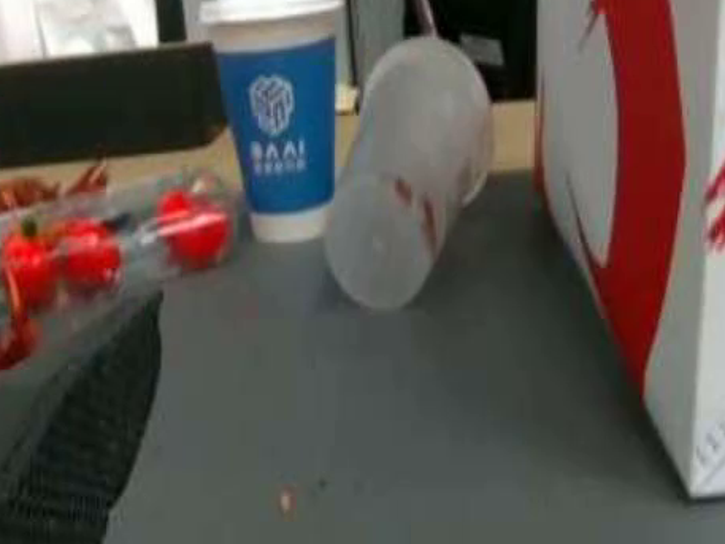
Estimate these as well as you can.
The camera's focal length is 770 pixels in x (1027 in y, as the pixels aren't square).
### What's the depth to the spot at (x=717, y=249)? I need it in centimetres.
22.3 centimetres

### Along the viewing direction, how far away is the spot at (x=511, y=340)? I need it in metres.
0.355 metres

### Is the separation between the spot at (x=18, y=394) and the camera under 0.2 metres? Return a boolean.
true

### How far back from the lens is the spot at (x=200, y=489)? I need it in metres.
0.287 metres

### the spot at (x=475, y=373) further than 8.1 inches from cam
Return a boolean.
true

